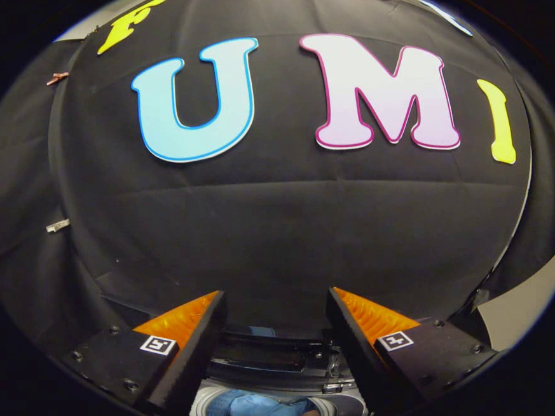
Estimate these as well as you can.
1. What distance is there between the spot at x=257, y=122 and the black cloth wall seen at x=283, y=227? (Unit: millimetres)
272 millimetres.
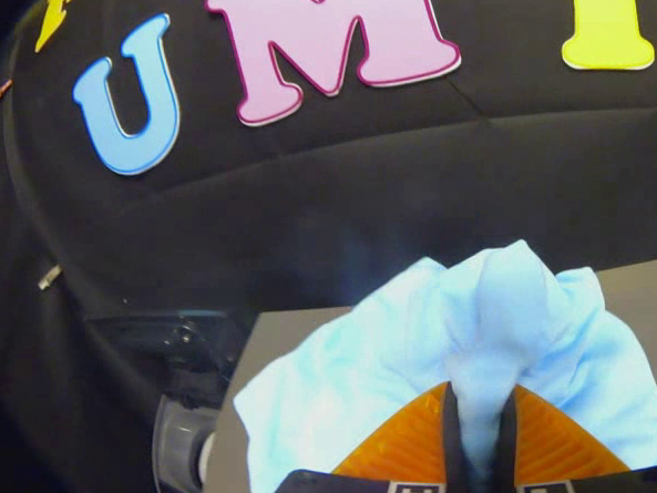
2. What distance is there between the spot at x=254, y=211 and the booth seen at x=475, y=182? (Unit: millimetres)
389 millimetres.
